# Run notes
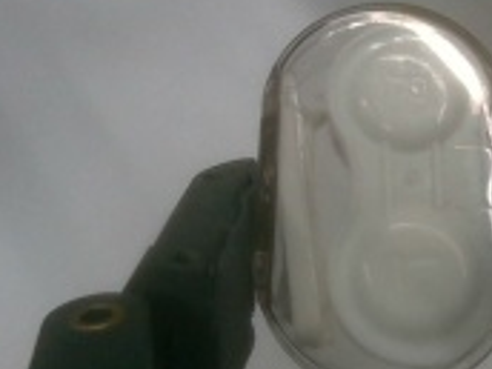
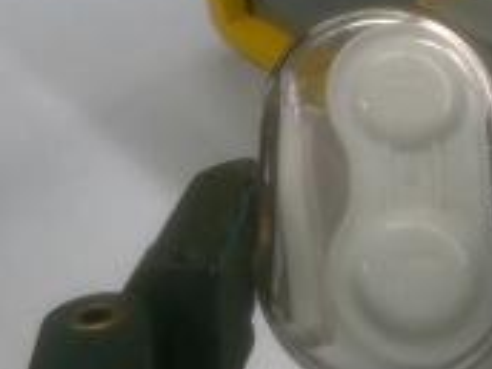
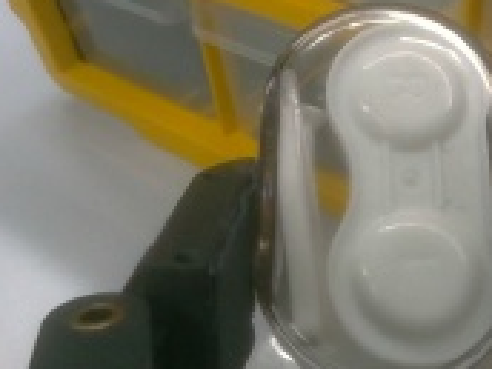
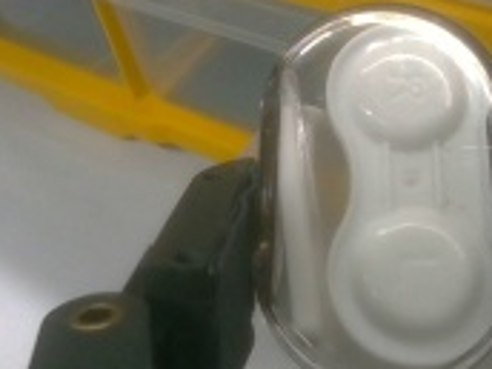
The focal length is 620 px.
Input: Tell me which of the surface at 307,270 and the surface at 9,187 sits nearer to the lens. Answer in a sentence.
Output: The closer one is the surface at 307,270.
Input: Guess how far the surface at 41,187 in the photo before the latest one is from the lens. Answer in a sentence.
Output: It's roughly 34.9 centimetres from the lens.
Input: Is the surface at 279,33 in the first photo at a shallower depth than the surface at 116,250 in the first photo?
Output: No
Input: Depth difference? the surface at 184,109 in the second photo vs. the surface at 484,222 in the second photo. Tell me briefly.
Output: Around 26.3 centimetres deeper.
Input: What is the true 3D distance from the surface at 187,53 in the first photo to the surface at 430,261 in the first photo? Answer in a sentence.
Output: That's roughly 17.4 centimetres.
